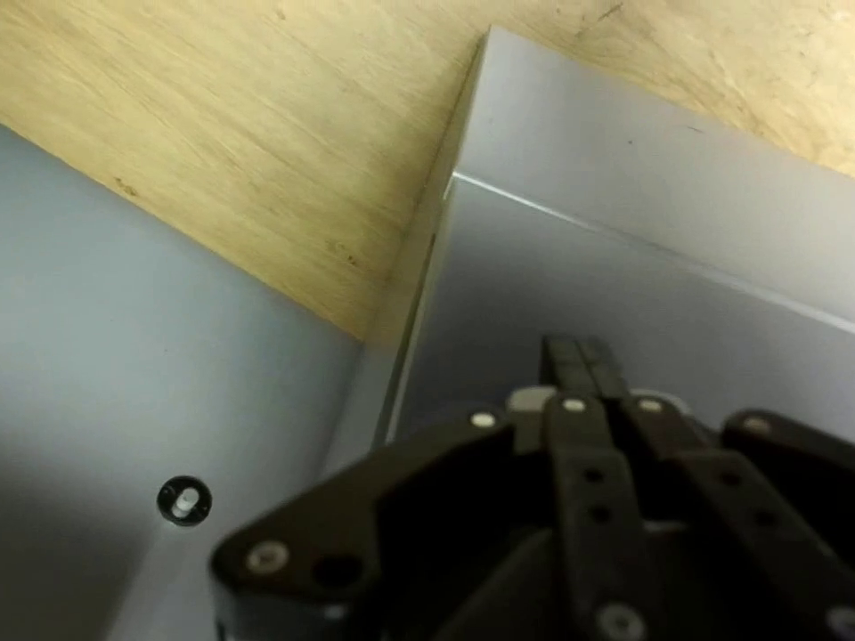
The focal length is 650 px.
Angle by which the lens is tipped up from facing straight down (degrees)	39°
